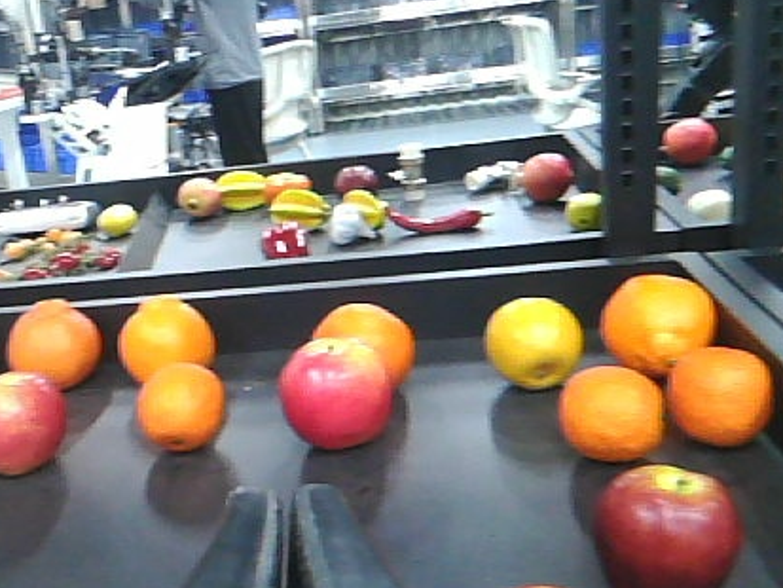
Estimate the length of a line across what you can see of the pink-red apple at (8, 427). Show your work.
Physical size ~ 8.8 cm
Edges: (8, 372), (8, 475)
Size in the image = 475 - 372 = 103 px
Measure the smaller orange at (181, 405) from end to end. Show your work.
Physical size ~ 7.6 cm
Edges: (181, 363), (181, 450)
Size in the image = 450 - 363 = 87 px
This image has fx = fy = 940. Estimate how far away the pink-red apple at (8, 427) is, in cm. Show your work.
Distance = focal length * physical size / size in the image = 940 * 8.8 / 103 = 80.3 cm
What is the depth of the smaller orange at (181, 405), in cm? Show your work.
Distance = focal length * physical size / size in the image = 940 * 7.6 / 87 = 82.1 cm
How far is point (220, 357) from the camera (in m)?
1.05
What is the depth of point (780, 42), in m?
0.89
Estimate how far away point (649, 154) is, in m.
0.95
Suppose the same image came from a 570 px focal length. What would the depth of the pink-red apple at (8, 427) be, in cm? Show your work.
Distance = focal length * physical size / size in the image = 570 * 8.8 / 103 = 48.7 cm
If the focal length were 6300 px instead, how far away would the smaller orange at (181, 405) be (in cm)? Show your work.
Distance = focal length * physical size / size in the image = 6300 * 7.6 / 87 = 550.3 cm
